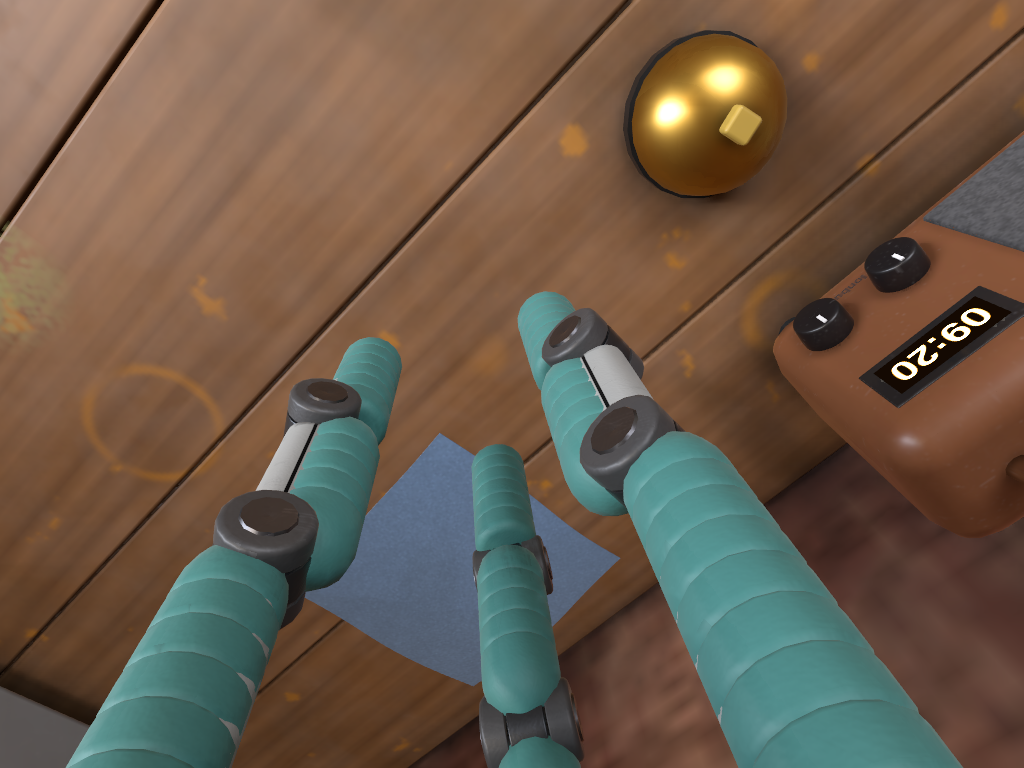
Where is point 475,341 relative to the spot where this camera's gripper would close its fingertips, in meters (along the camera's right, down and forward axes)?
(-0.013, -0.033, 0.227)

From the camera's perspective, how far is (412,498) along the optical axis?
442 mm

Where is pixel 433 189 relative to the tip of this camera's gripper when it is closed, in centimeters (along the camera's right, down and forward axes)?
(-3.4, -11.5, 18.4)

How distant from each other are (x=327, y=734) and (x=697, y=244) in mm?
507

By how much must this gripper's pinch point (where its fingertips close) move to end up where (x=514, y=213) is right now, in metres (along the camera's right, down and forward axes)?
(0.012, -0.104, 0.194)

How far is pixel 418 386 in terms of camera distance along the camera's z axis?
40.4 centimetres

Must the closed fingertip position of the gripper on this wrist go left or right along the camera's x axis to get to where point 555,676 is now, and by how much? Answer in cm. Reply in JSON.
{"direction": "right", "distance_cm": 1.9}

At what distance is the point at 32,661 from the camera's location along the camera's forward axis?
0.483 m

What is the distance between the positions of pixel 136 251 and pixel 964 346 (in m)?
0.425

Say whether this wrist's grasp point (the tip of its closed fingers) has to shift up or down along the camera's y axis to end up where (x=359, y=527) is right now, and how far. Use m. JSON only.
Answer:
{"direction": "down", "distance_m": 0.019}

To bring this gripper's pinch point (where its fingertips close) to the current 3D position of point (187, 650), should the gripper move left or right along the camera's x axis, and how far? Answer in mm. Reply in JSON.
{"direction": "left", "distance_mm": 28}

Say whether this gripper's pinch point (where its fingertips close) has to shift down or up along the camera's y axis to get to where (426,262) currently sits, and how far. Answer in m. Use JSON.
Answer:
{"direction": "up", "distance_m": 0.078}

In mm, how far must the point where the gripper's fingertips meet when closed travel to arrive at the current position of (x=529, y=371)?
240

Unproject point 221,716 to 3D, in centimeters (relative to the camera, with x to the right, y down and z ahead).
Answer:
(-3.3, 3.8, 7.1)

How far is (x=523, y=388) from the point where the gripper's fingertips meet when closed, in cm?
24.5

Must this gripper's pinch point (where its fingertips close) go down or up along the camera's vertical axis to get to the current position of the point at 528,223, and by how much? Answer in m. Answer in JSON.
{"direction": "up", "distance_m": 0.099}

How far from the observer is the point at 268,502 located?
3.83 inches

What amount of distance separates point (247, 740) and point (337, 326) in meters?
0.400

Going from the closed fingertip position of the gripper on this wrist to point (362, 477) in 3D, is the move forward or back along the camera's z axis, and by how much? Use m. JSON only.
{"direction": "back", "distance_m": 0.050}

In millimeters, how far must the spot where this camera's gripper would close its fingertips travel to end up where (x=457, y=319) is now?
225
